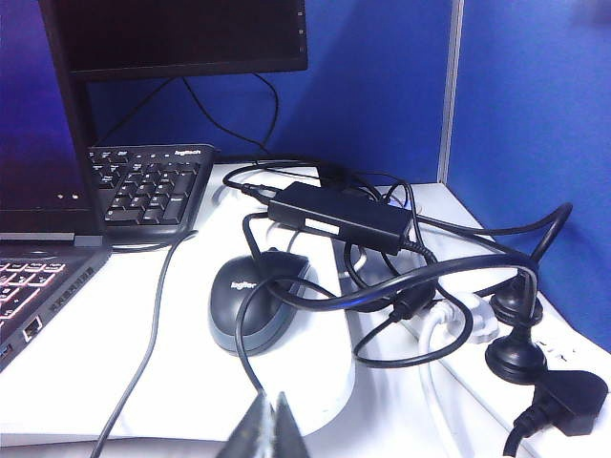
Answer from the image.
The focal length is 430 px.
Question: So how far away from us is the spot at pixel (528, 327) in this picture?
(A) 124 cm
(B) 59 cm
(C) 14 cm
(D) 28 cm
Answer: D

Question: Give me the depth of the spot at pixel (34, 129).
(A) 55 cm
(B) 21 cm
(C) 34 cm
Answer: C

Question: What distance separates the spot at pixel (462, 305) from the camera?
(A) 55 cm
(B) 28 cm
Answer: B

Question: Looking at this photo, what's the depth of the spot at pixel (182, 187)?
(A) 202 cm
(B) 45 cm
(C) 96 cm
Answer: B

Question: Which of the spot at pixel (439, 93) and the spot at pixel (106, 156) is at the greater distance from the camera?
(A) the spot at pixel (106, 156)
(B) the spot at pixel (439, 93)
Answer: B

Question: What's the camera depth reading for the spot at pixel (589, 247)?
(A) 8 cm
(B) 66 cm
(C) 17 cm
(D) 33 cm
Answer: D

